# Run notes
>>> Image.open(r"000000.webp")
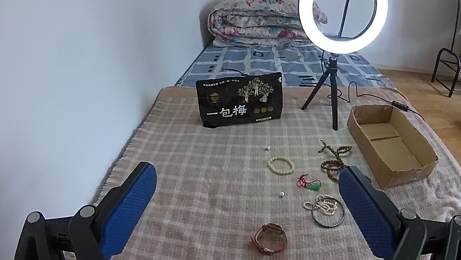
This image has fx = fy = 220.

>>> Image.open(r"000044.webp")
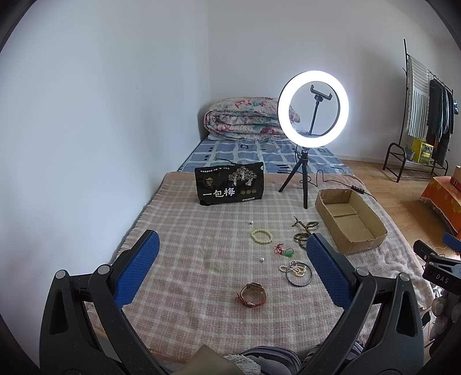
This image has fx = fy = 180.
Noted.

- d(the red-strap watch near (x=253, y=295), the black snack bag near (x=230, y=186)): 0.369 m
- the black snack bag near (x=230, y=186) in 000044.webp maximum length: 0.236 m
